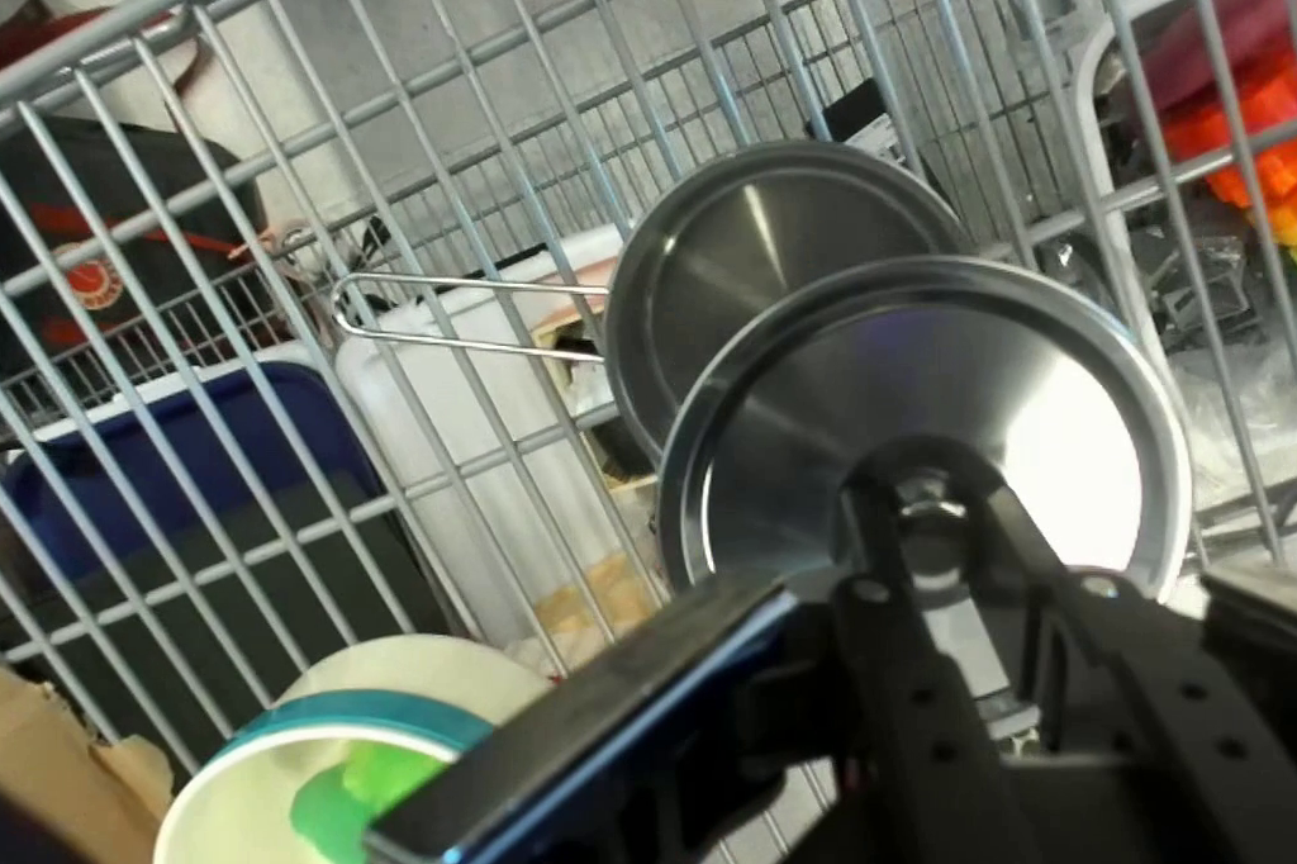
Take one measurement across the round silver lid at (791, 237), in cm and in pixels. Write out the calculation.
True size ≈ 9.2 cm
Edges: (609, 361), (897, 167)
Apparent size = sqrt((897 - 609)^2 + (361 - 167)^2) = 347 px
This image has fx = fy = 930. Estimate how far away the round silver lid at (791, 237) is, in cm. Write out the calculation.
Distance = focal length * true size / apparent size = 930 * 9.2 / 347 = 24.7 cm
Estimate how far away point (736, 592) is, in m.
0.130
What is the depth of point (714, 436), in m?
0.188
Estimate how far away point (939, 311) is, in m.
0.182
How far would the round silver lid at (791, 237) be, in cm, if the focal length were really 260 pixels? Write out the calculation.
Distance = focal length * true size / apparent size = 260 * 9.2 / 347 = 6.9 cm
